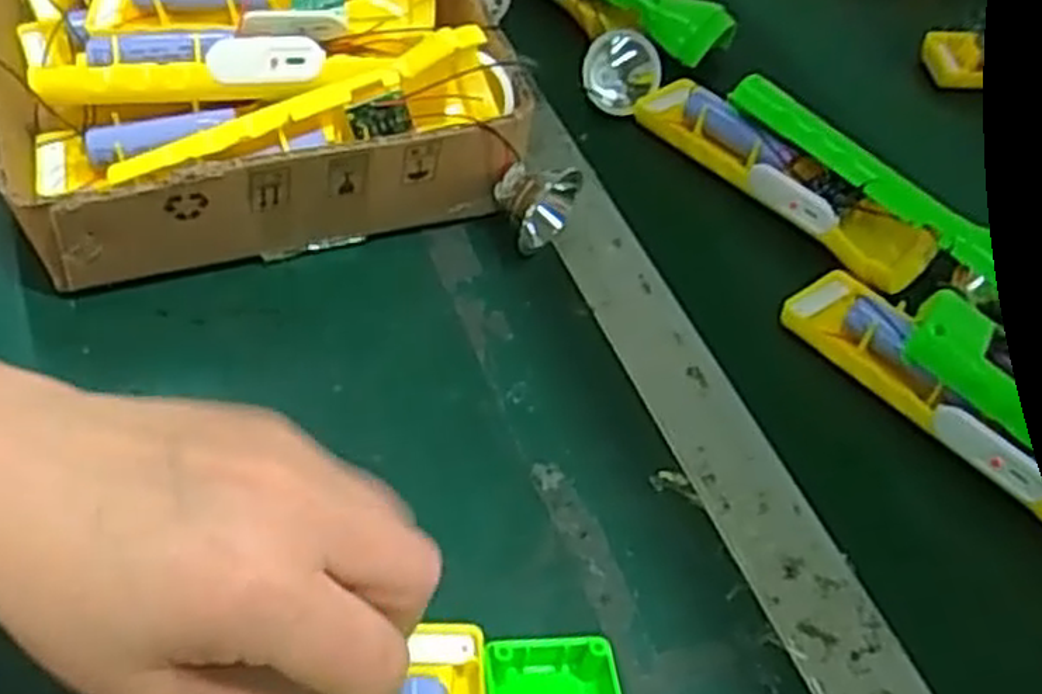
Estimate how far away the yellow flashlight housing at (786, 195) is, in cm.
50.7
